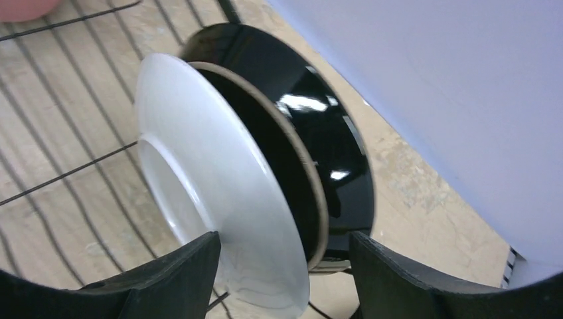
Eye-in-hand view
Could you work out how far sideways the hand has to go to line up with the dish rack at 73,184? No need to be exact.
The left/right displacement of the dish rack at 73,184 relative to the tool tip is 7in to the left.
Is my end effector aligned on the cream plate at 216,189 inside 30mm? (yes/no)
No
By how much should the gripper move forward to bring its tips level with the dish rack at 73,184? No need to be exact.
To be level with the dish rack at 73,184, the gripper must still advance 4in.
